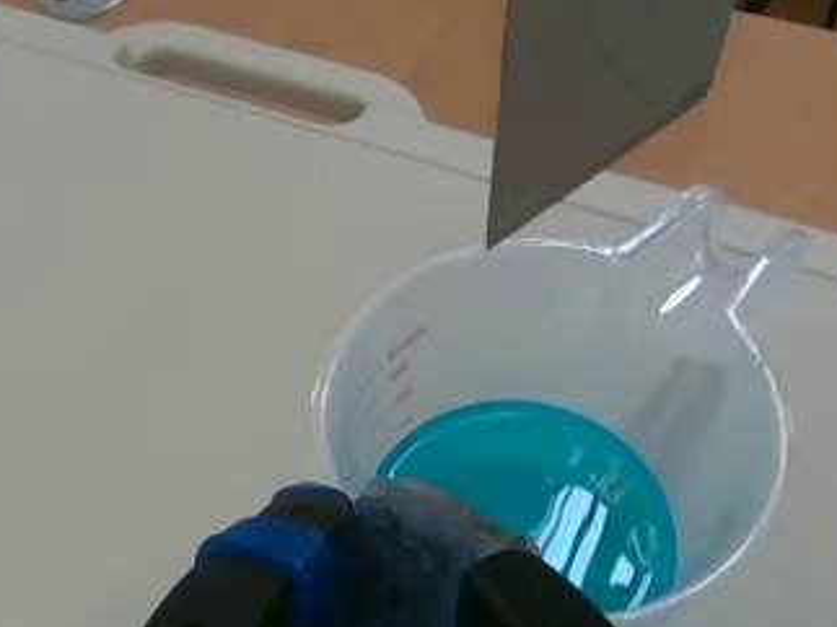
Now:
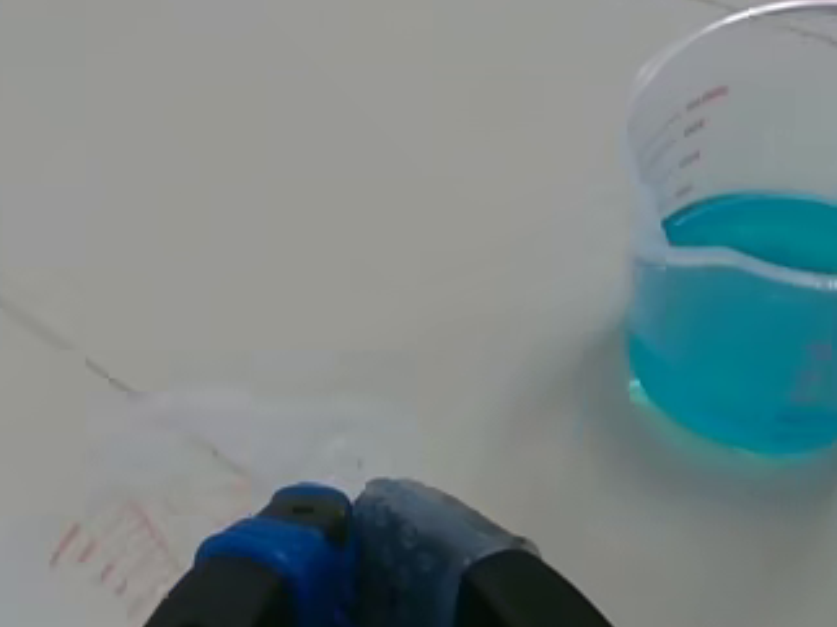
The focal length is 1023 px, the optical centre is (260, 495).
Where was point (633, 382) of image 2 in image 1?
hidden
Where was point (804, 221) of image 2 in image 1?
[532, 429]
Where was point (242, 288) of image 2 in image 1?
out of view
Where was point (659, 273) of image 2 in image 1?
hidden
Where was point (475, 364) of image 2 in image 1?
out of view
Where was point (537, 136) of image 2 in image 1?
[246, 331]
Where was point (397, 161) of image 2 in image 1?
[100, 381]
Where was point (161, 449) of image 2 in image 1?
out of view
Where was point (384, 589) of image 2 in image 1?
on the gripper
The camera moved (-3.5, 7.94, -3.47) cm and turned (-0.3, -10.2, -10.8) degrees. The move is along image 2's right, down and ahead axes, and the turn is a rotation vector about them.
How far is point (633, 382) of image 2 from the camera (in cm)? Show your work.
Same point in image 1: hidden, so can't triangulate
Depth by eye ≈ 30.8 cm
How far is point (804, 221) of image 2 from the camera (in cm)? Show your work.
Same point in image 1: (532, 429)
Lens distortion: small
With the camera's turn undone = (532, 429) rotated by (0.3, 10.2, 10.8) degrees = (747, 493)
Disparity in y = 493 - 221 = 272 px
Pixels from centre = 493 - 495 = -2 px
Depth = (focal length * move down - pixels from centre * move ahead) / disparity = (1023 * 7.94 - (-2) * (-3.47)) / 272 = (8122.62 - 6.94) / 272 = 8115.68 / 272 = 29.8 cm
